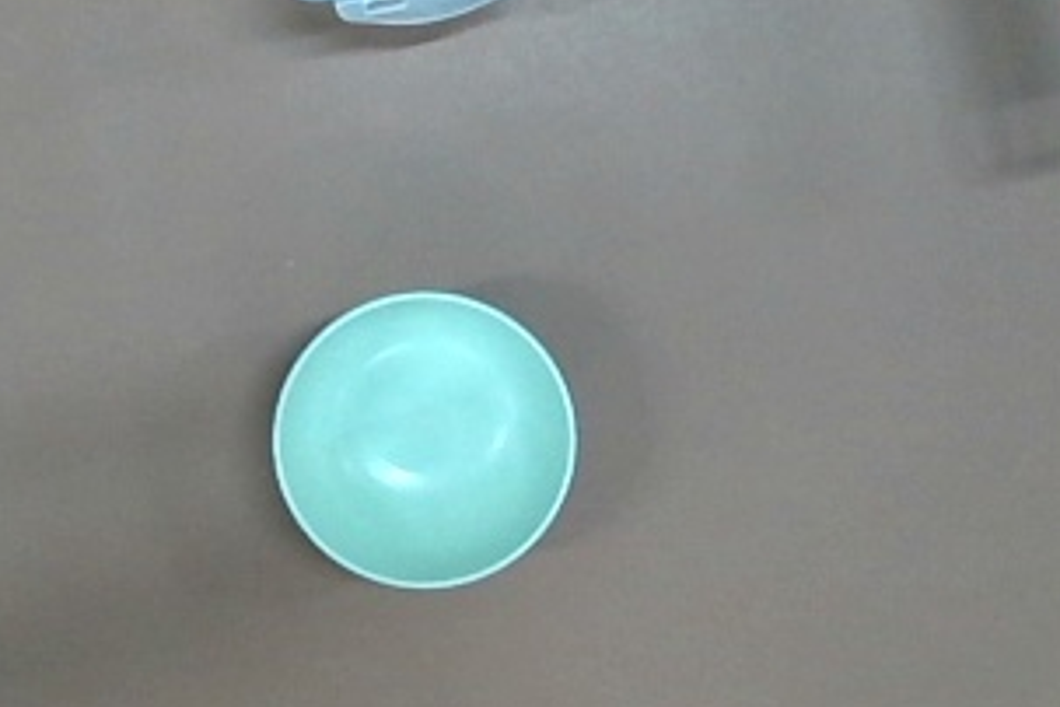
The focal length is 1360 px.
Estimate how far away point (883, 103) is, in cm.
62.1
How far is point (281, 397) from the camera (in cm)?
61.4
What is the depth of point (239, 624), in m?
0.662
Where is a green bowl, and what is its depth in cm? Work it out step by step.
Position in the image: (428, 442)
Edges: (281, 488), (567, 393)
Apparent span = sqrt((567 - 281)^2 + (488 - 393)^2) = 301 px
Actual span: about 13.7 cm
Depth = focal length * actual span / apparent span = 1360 * 13.7 / 301 = 61.9 cm
